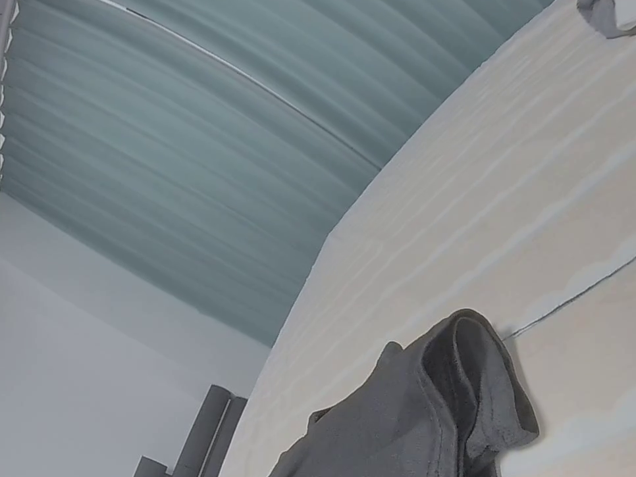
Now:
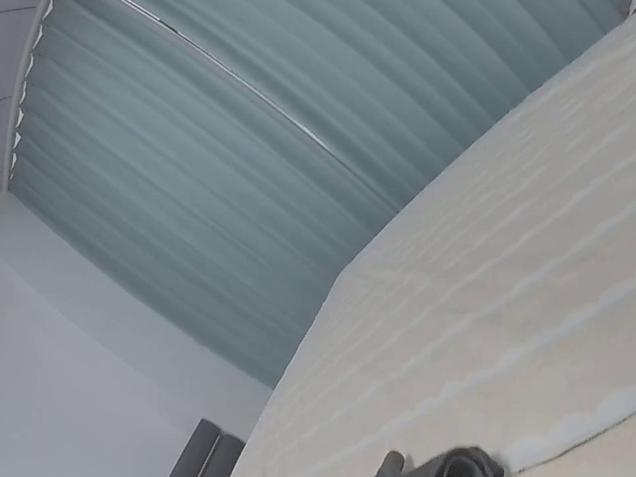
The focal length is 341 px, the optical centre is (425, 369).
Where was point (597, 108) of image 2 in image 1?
[538, 68]
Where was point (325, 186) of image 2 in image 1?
[310, 151]
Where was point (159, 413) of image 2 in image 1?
[171, 383]
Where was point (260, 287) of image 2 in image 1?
[256, 254]
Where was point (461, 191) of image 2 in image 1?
[424, 154]
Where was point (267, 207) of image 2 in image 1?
[255, 176]
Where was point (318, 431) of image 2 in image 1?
[293, 387]
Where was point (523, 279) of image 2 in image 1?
[435, 249]
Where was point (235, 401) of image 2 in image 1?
[241, 364]
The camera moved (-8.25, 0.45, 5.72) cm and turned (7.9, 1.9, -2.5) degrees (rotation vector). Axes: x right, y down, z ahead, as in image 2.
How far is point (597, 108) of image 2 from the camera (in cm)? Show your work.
In image 1: (538, 68)
Lens distortion: too large to triangulate
Depth by eye ≈ 39.7 cm
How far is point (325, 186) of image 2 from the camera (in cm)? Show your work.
In image 1: (310, 151)
Lens distortion: too large to triangulate
Depth by eye ≈ 145.8 cm
